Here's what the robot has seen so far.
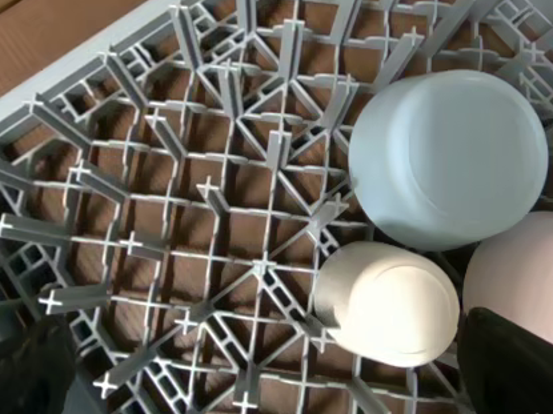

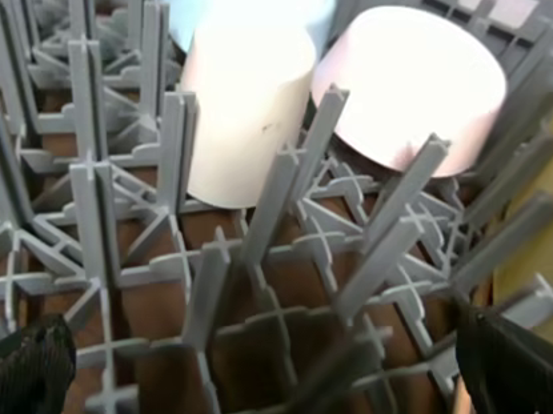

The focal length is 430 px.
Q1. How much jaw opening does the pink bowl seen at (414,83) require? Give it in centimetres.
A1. Approximately 10.3 cm.

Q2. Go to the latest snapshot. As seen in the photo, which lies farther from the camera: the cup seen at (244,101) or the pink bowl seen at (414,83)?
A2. The pink bowl sits farther back.

